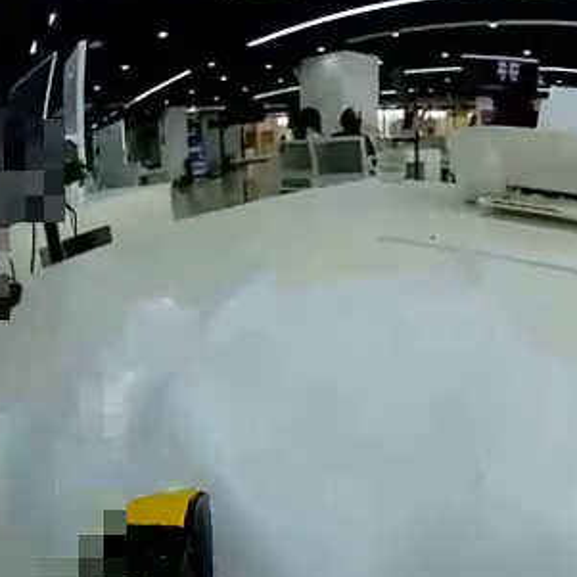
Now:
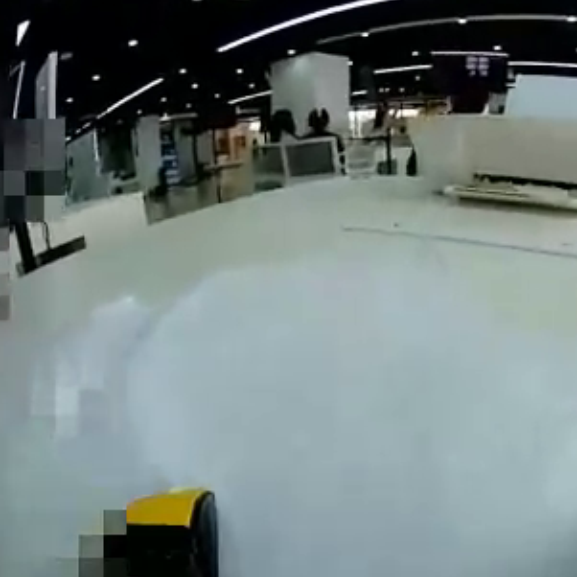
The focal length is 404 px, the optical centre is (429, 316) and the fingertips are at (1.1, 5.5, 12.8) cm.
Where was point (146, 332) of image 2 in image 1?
[179, 334]
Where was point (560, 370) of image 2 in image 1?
out of view
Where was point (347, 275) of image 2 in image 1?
[388, 289]
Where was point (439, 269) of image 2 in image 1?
[472, 283]
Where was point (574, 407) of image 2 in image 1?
out of view
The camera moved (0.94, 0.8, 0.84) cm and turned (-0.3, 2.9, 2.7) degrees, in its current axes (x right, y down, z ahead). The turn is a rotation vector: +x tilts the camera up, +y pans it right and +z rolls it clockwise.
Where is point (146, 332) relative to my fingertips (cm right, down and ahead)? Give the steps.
In image 1: (179, 334)
Lens distortion: too large to triangulate
Depth ~ 21.1 cm
Right of the camera ~ -18.0 cm
Down from the camera ~ 1.0 cm
From the fingertips = (right, down, depth) - fingertips = (-18.0, 1.0, 21.1) - (1.1, 5.5, 12.8) = (-19.1, -4.5, 8.3) cm
Would closing now pinch that exact spot? no
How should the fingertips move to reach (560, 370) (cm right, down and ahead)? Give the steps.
In image 1: out of view, so can't triangulate
Depth ~ 18.4 cm
Right of the camera ~ 6.2 cm
Down from the camera ~ 2.6 cm
From the fingertips = (right, down, depth) - fingertips = (6.2, 2.6, 18.4) - (1.1, 5.5, 12.8) = (5.1, -2.9, 5.6) cm
Would closing now pinch that exact spot? no
